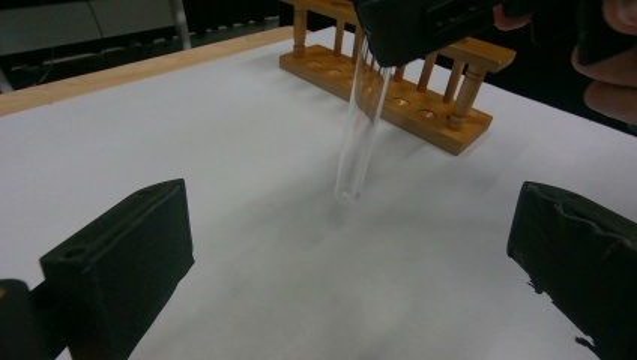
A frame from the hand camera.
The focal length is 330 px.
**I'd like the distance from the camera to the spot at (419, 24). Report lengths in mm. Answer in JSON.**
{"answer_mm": 107}

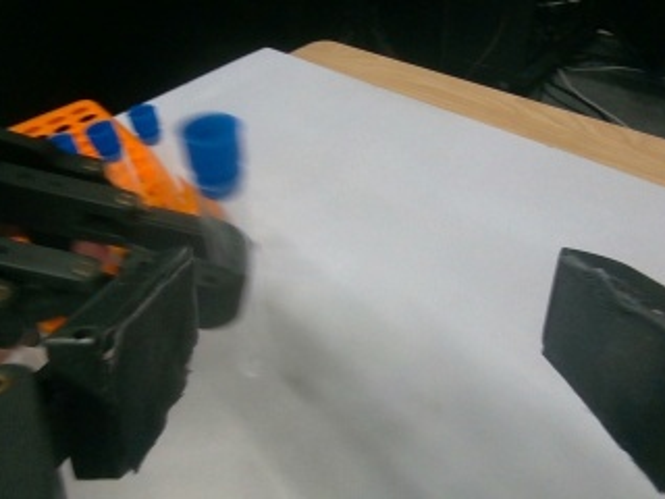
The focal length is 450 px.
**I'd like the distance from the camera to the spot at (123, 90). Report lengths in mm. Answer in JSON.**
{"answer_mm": 930}

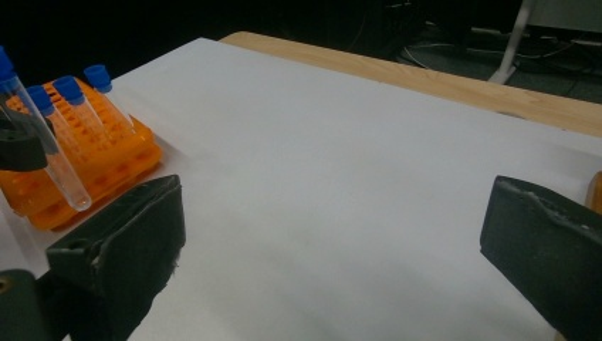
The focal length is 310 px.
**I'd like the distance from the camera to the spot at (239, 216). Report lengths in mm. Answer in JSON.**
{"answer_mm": 271}

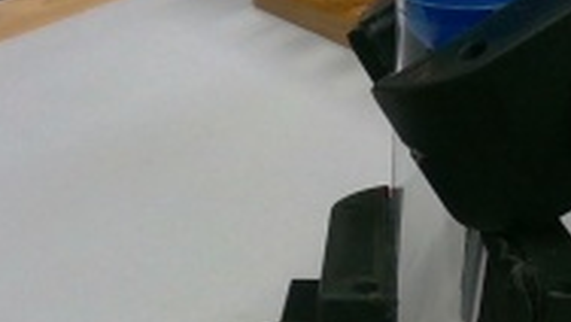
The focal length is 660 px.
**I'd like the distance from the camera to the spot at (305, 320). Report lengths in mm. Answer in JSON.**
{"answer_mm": 87}

